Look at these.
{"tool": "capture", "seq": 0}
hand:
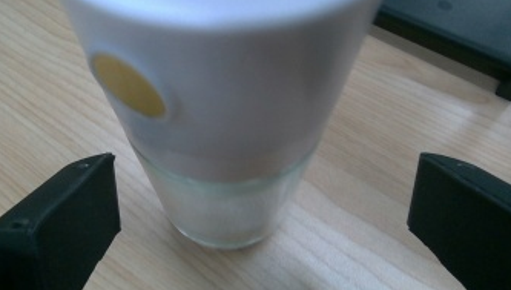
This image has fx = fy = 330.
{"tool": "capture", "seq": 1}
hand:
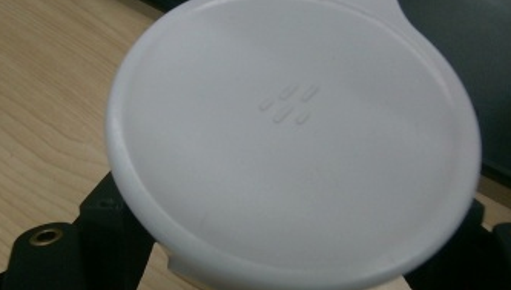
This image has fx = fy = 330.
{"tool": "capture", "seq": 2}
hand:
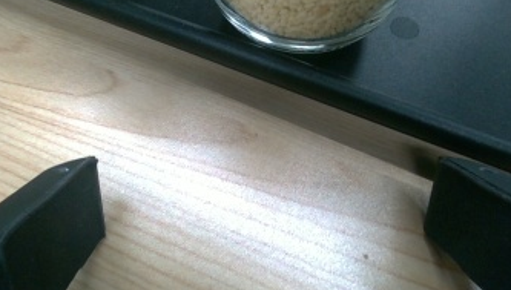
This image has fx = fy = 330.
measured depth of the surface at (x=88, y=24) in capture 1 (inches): 9.6
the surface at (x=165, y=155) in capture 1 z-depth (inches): 2.5
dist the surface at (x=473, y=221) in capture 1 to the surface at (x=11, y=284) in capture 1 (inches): 3.5
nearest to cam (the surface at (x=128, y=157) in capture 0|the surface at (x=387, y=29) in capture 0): surface at (x=128, y=157) in capture 0
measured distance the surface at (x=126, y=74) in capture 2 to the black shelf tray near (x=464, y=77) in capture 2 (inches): 4.3
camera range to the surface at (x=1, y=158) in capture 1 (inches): 7.4
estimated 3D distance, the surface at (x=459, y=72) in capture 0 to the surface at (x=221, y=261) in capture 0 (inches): 7.4
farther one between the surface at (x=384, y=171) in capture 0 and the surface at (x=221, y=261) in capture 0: surface at (x=384, y=171) in capture 0
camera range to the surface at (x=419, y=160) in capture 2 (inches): 4.2
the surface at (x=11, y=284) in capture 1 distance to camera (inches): 2.0
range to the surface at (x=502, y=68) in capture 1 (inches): 9.3
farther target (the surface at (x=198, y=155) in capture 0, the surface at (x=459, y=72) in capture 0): surface at (x=459, y=72) in capture 0
